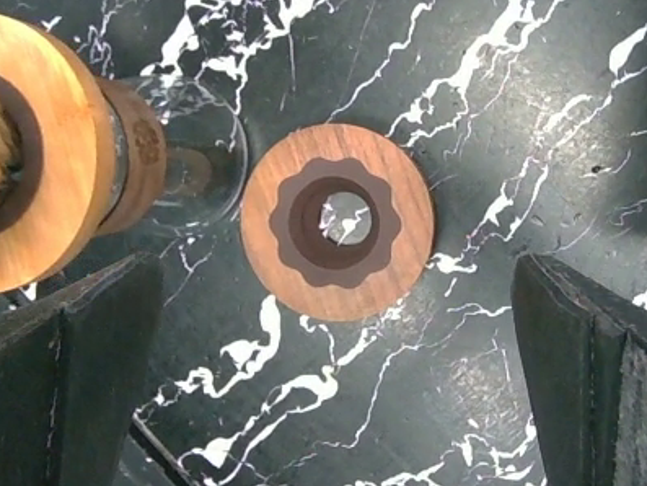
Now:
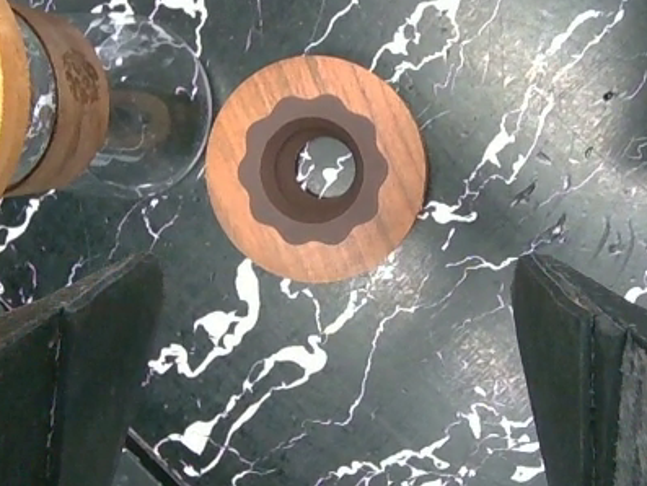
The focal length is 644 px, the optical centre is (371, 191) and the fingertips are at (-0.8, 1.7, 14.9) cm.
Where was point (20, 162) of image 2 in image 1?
[101, 217]
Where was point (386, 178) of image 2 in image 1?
[398, 233]
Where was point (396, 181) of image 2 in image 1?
[407, 236]
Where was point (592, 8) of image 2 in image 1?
[584, 93]
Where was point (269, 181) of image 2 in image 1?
[296, 230]
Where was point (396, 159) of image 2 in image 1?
[408, 216]
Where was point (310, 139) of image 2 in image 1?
[333, 193]
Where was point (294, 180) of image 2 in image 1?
[317, 228]
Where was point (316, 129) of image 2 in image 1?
[339, 186]
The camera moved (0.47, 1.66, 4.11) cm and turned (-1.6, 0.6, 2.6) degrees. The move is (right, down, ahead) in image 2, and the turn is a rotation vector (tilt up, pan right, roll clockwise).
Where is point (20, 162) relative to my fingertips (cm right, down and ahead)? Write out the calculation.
Same point in image 1: (101, 217)
Lens distortion: small
With the camera's turn undone = (101, 217) rotated by (1.6, -0.6, -2.6) degrees = (94, 211)
Disparity in x = 94 - 20 = 74 px
Pixels from centre = 94 - 371 = -277 px
Depth = (focal length * move right - pixels from centre * move ahead) / disparity = (644 * 0.47 - (-277) * 4.11) / 74 = (302.68 - (-1138.47)) / 74 = 1441.15 / 74 = 19.5 cm
Right of the camera = (x - centre x) * depth / focal length = (20 - 371) * 19.5 / 644 = -10.6 cm
Down from the camera = (y - centre y) * depth / focal length = (162 - 191) * 19.5 / 644 = -0.9 cm
From the fingertips = (right, down, depth) - fingertips = (-10.6, -0.9, 19.5) - (-0.8, 1.7, 14.9) = (-9.8, -2.6, 4.6) cm
Between the fingers? no
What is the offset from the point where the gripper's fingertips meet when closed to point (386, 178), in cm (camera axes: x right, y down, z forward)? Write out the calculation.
Same point in image 1: (398, 233)
Lens distortion: small
With the camera's turn undone = (398, 233) rotated by (1.6, -0.6, -2.6) degrees = (393, 214)
Disparity in y = 214 - 178 = 36 px
Pixels from centre = 214 - 191 = 23 px
Depth = (focal length * move down - pixels from centre * move ahead) / disparity = (644 * 1.66 - 23 * 4.11) / 36 = (1069.04 - 94.53) / 36 = 974.51 / 36 = 27.1 cm
Right of the camera = (x - centre x) * depth / focal length = (386 - 371) * 27.1 / 644 = 0.6 cm
Down from the camera = (y - centre y) * depth / focal length = (178 - 191) * 27.1 / 644 = -0.5 cm
From the fingertips = (right, down, depth) - fingertips = (0.6, -0.5, 27.1) - (-0.8, 1.7, 14.9) = (1.4, -2.2, 12.2) cm
Between the fingers? no
